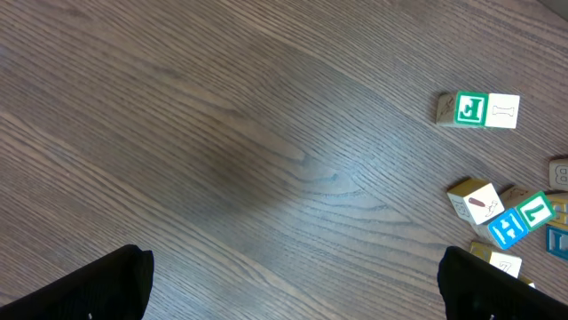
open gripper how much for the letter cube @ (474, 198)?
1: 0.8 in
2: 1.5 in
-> 2
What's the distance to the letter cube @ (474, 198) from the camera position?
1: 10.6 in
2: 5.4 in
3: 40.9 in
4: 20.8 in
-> 1
